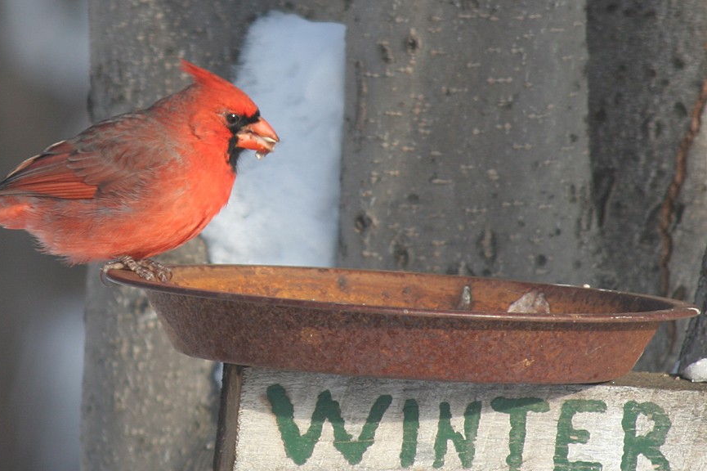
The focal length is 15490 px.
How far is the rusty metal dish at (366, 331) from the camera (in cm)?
636.3
